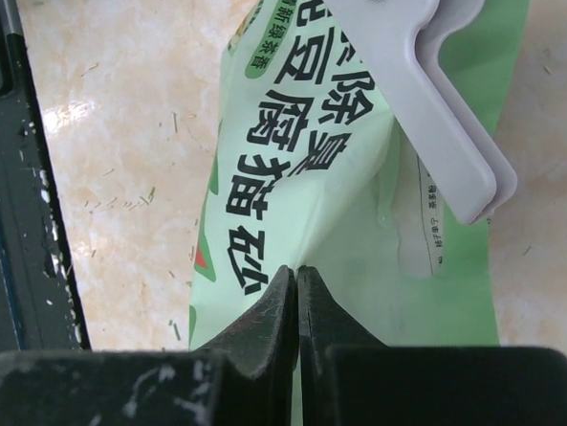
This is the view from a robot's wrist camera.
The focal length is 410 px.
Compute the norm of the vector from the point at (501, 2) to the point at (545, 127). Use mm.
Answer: Best guess: 129 mm.
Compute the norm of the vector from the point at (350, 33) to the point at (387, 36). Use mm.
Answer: Best guess: 21 mm.
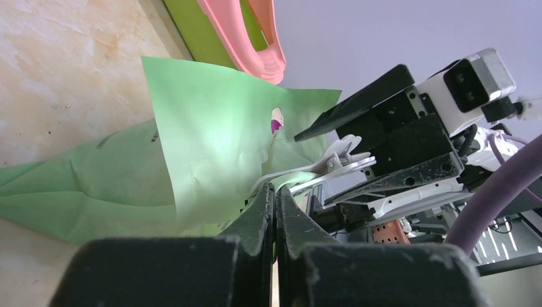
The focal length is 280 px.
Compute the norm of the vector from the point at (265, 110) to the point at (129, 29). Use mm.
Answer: Best guess: 280 mm.
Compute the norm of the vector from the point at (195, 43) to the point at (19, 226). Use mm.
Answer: Best guess: 370 mm.
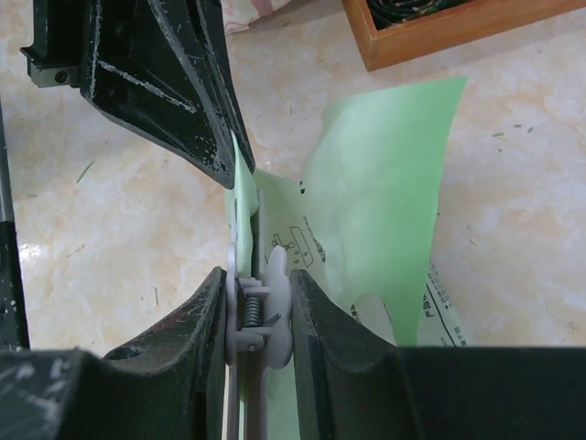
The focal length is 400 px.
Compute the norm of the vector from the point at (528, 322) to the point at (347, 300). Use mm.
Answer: Best guess: 199 mm.
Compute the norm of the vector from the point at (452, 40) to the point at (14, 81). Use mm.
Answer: Best guess: 450 mm.
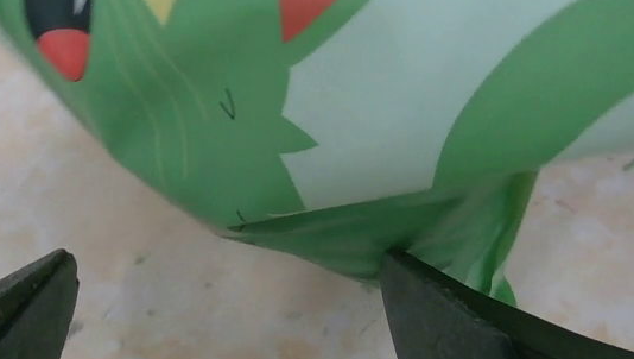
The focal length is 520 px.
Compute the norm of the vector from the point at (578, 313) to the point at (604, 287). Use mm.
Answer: Best guess: 15 mm.
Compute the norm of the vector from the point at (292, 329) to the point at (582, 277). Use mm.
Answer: Best guess: 115 mm.
